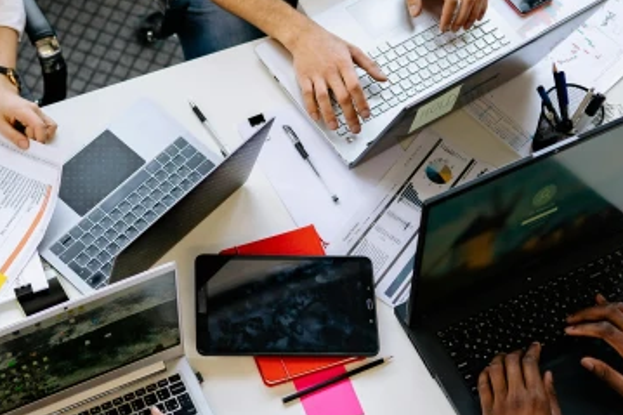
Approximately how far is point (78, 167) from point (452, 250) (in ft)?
2.03

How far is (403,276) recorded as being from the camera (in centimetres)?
176

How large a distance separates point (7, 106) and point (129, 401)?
568 millimetres

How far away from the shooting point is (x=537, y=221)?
1675mm

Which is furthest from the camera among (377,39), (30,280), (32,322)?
(377,39)

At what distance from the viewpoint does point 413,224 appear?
1817 millimetres

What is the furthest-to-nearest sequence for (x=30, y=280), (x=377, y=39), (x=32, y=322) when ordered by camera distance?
(x=377, y=39), (x=30, y=280), (x=32, y=322)

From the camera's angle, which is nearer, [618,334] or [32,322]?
[32,322]

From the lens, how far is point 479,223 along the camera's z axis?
1.59m

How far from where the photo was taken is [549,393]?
164 cm

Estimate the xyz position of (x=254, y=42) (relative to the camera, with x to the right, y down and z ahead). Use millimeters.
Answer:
(-102, -291, 1947)

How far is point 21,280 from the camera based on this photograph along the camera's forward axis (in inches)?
65.2

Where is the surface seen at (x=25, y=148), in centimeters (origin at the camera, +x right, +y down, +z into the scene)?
(-47, -10, 179)

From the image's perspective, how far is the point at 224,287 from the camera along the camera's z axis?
1691 millimetres

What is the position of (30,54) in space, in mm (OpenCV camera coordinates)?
(-719, -392, 2764)

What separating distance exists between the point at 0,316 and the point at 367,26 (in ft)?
2.68

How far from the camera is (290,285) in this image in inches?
67.3

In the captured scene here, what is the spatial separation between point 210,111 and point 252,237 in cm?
25

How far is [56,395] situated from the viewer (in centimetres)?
153

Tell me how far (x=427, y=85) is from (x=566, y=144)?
1.36ft

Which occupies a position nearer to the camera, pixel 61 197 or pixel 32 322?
pixel 32 322

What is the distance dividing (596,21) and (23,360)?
1.20 m
